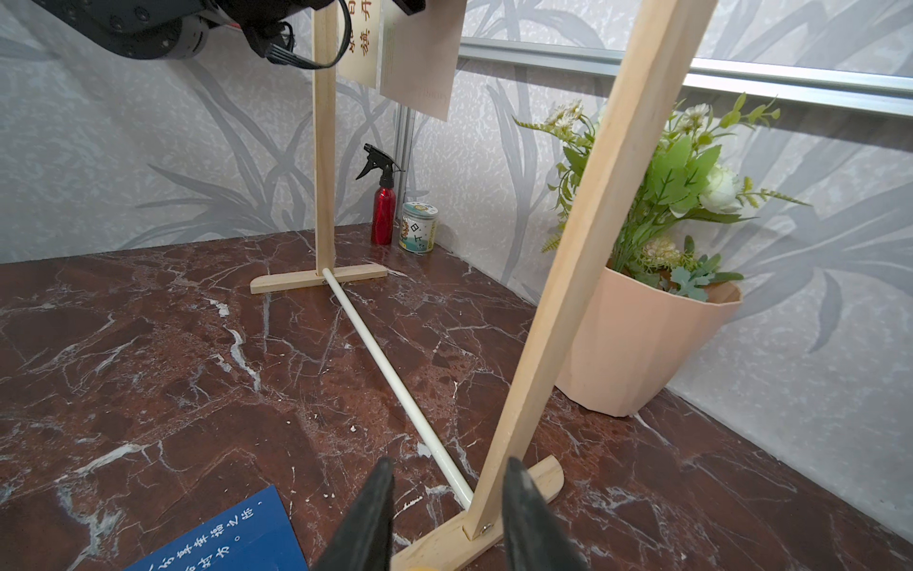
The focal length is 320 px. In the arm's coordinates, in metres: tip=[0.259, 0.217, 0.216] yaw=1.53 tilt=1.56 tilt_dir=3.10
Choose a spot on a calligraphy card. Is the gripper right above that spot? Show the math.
Calligraphy card: pixel (245, 540)
Where the gripper would land: below the picture
Gap right in the picture: about -0.118 m
Gap up in the picture: about 0.069 m
Picture right, in the arm's axes = (cos(yaw), sin(yaw)) = (cos(1.53), sin(1.53)) = (0.041, 0.999)
Picture up, in the arm's axes = (-sin(yaw), cos(yaw)) = (-0.999, 0.041)
Move = gap right * picture right + gap up * picture up = -0.118 * (0.041, 0.999) + 0.069 * (-0.999, 0.041) = (-0.074, -0.115) m
New position = tip + move = (0.259, 0.217) + (-0.074, -0.115) = (0.185, 0.102) m
Length of the move = sqrt((-0.074)^2 + (-0.115)^2) = 0.137 m
Lined up (within 0.02 m)? 0.137 >= 0.02, so no
